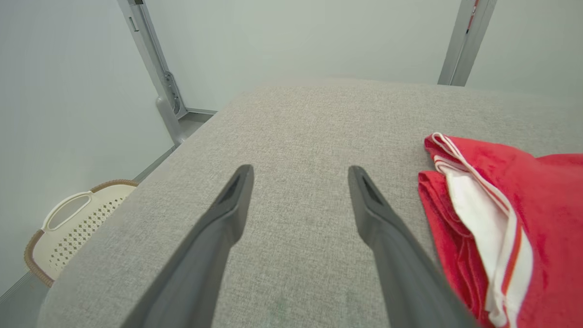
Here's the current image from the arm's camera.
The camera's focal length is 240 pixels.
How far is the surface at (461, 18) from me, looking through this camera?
Roughly 0.554 m.
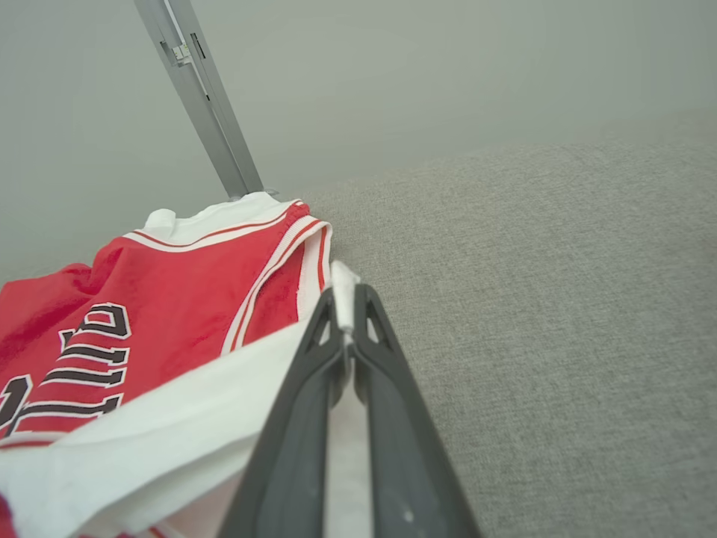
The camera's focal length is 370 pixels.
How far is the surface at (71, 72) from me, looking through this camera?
Roughly 0.542 m.
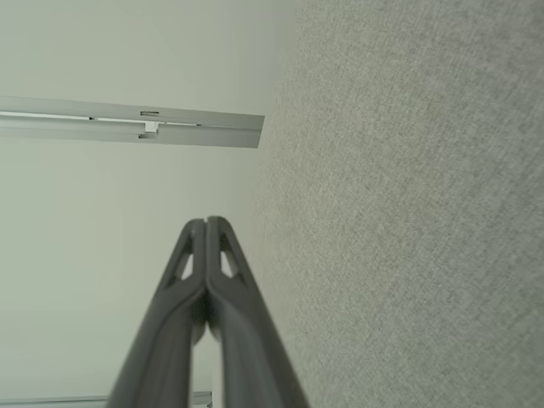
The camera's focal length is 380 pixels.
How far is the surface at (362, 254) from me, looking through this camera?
Roughly 0.231 m.
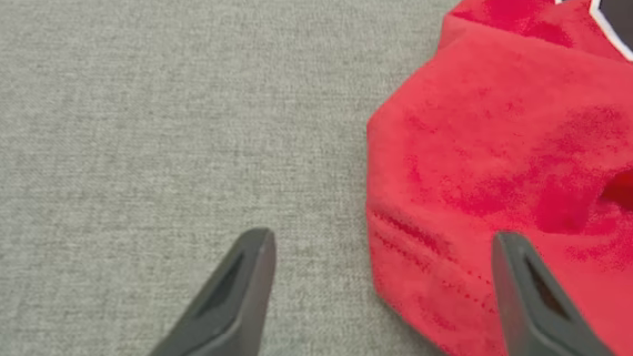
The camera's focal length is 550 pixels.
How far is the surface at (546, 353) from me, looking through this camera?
Roughly 0.074 m.
